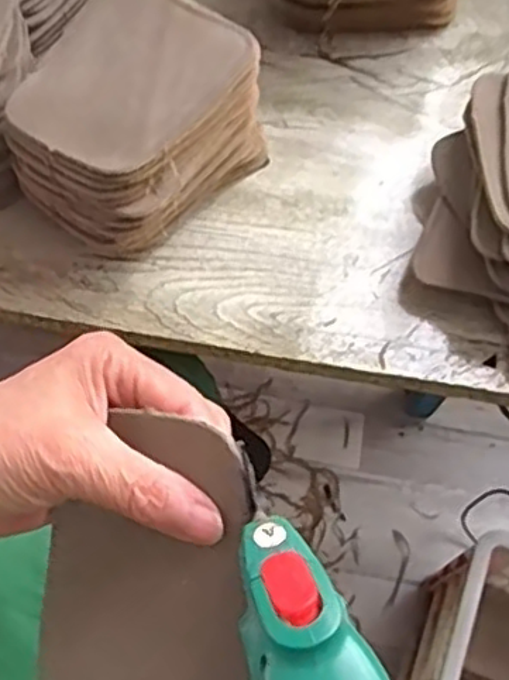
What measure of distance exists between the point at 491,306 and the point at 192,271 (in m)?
0.170

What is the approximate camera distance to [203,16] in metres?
0.431

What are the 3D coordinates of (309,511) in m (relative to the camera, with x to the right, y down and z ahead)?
(0.065, 0.206, 0.953)

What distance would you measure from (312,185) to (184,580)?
29.3cm

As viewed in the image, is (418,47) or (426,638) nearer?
(418,47)

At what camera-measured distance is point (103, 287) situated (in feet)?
1.481

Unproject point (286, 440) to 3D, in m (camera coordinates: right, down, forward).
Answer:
(0.039, 0.125, 0.986)

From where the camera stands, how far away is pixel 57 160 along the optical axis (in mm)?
385

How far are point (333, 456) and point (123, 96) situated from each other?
0.658 metres

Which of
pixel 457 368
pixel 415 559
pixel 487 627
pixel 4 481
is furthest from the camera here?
pixel 415 559

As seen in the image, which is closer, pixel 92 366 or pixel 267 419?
pixel 92 366

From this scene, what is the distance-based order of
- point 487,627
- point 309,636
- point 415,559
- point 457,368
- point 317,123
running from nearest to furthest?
point 309,636
point 457,368
point 317,123
point 487,627
point 415,559

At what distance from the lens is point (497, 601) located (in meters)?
0.846

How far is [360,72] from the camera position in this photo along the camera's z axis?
0.544 metres

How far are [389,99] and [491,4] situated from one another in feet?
0.404

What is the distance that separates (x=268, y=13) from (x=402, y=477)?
59.9 centimetres

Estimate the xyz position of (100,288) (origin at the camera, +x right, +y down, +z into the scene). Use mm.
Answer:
(-87, -29, 451)

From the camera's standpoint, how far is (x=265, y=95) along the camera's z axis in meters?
0.524

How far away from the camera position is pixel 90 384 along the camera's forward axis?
28.5cm

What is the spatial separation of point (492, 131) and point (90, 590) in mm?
332

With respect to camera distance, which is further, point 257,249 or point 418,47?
point 418,47

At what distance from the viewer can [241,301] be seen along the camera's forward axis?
1.490 ft

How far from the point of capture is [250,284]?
0.460m
